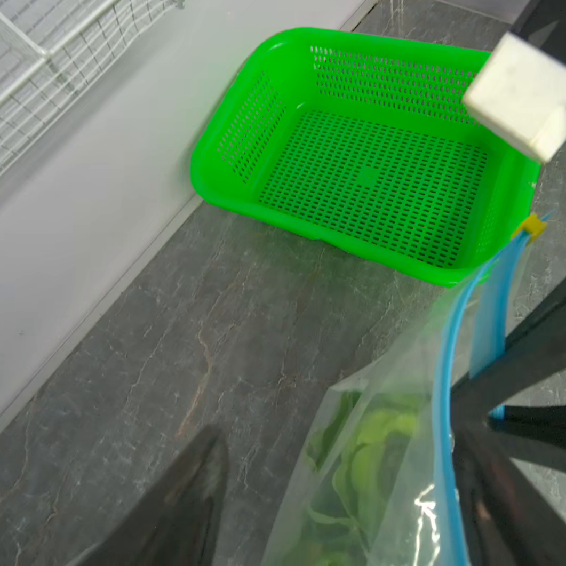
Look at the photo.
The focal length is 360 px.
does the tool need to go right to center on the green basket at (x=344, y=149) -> Yes.
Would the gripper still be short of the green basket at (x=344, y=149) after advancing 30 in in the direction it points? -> No.
